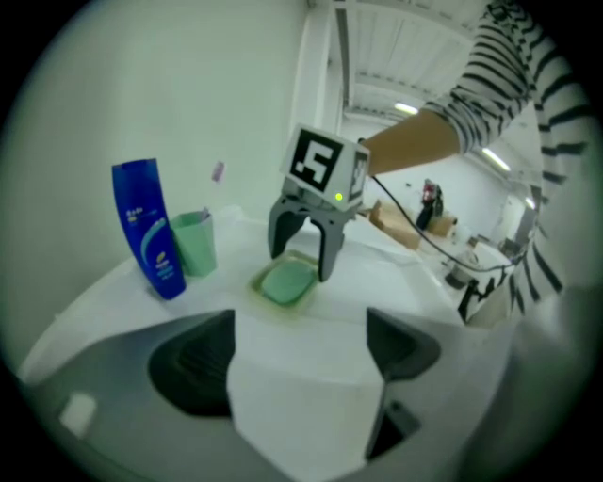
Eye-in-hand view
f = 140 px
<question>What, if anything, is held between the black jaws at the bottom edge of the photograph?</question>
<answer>Nothing</answer>
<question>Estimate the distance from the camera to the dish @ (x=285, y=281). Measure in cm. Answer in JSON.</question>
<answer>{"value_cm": 19.0}</answer>
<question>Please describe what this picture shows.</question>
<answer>A wide-angle view over a white surface shows a blue bottle, a green cup and a green item in a small dish, with a person in a striped sleeve holding a gripper device bearing a black-and-white marker above the dish.</answer>
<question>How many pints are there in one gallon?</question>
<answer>Eight pints</answer>
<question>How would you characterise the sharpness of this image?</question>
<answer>Somewhat soft and blurry</answer>
